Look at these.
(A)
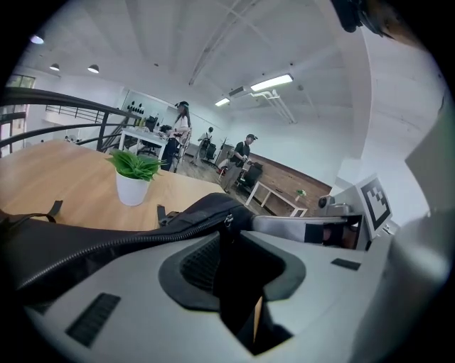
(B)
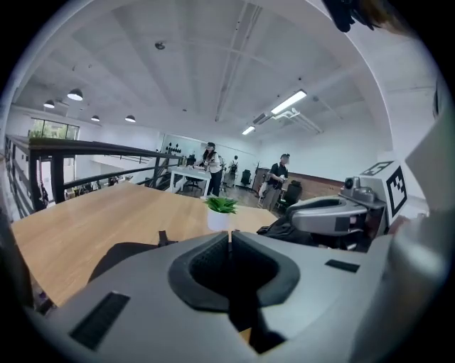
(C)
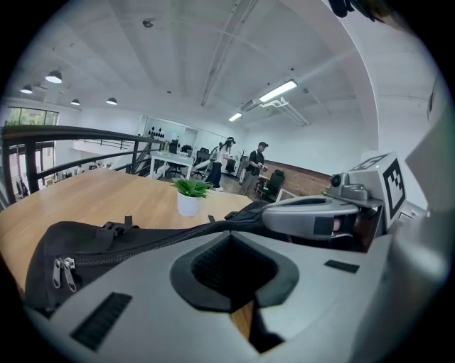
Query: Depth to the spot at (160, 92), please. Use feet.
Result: Roughly 12.7 ft from the viewpoint.
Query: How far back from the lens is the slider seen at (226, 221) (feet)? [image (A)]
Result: The camera is 0.3 ft from the slider seen at (226, 221).
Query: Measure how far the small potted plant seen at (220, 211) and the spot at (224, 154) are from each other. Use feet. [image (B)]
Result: About 17.9 ft apart.
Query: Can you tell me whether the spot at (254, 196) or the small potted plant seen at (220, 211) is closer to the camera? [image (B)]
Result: That would be the small potted plant seen at (220, 211).
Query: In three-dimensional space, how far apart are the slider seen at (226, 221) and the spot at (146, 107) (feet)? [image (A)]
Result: Straight line: 21.7 ft.
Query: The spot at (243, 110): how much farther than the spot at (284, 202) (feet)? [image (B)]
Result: 1.8 ft.
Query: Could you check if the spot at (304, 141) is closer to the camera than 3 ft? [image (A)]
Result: Nope.
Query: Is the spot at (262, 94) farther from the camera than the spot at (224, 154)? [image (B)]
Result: Nope.
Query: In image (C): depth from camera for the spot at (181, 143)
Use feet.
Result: Its depth is about 17.4 ft.
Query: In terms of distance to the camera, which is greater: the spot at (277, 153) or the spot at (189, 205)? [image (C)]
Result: That would be the spot at (277, 153).
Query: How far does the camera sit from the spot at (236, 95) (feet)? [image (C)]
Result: Its depth is about 10.9 ft.
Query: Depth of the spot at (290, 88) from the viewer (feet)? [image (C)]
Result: Roughly 5.3 ft.
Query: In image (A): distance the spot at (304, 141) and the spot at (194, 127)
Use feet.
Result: Estimated: 15.4 ft.
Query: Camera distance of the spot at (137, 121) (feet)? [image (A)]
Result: About 6.2 ft from the camera.
